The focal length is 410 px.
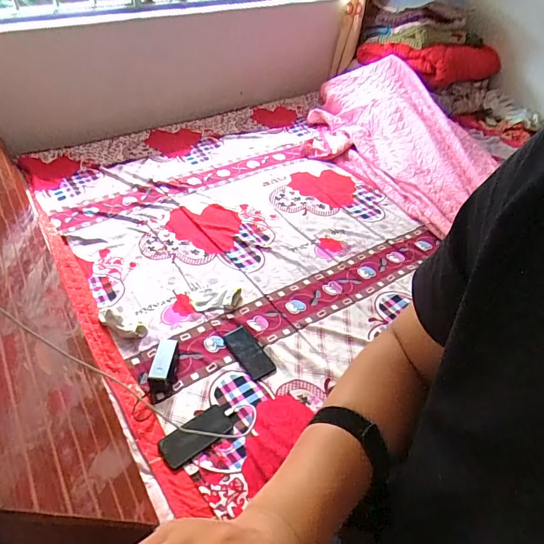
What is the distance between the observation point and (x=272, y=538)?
0.25 m

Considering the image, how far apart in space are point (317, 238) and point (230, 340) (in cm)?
55.2

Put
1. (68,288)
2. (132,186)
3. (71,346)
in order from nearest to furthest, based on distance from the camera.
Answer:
(71,346)
(68,288)
(132,186)

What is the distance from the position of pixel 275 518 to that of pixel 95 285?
3.716ft

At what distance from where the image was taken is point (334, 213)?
1654 millimetres

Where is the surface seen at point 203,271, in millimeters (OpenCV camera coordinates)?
(-225, -1, 1343)

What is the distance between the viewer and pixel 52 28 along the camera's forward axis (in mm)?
1777

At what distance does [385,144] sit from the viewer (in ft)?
6.45

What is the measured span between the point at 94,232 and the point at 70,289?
0.917ft

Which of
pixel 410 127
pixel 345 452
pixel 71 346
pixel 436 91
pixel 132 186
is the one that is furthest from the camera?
pixel 436 91

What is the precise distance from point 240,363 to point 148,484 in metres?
0.36

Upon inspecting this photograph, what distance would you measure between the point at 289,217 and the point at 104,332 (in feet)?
2.64

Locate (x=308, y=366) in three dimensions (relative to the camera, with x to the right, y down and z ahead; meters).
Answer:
(0.098, 0.254, 1.100)

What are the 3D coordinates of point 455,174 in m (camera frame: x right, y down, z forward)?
(0.762, -0.404, 1.696)

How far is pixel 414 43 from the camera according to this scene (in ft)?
8.13

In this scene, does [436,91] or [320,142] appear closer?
[320,142]

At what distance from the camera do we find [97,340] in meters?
1.11

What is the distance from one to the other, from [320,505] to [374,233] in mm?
1363

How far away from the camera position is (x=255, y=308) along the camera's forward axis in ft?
4.07

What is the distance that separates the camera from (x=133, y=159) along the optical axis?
70.83 inches

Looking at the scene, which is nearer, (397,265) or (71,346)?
(71,346)

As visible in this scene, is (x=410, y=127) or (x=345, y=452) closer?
(x=345, y=452)

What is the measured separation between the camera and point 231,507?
2.743ft
